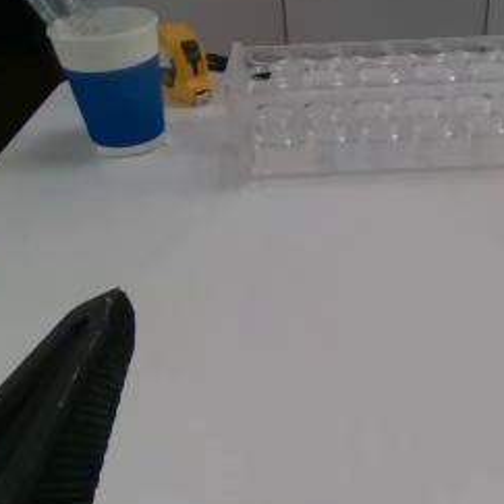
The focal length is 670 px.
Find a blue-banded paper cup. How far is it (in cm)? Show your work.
Position in the image: (110, 59)
Endpoints: (98, 12), (140, 153)
Size in the image = sqrt((140 - 98)^2 + (153 - 12)^2) = 147 px
True size: about 10.7 cm
Depth = focal length * true size / size in the image = 670 * 10.7 / 147 = 48.8 cm
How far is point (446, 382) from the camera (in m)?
0.31
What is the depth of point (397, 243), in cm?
40.3
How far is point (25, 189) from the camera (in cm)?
48.1
